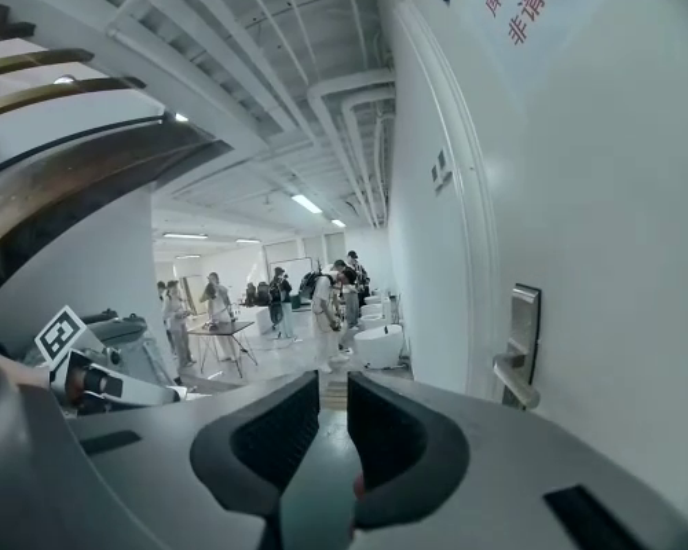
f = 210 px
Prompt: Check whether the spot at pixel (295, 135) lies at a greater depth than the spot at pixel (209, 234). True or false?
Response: False

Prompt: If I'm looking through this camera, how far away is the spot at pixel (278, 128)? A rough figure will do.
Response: 1.5 m

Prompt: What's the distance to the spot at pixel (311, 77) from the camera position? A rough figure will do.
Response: 0.9 m

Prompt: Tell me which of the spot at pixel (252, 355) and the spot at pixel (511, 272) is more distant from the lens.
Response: The spot at pixel (252, 355)

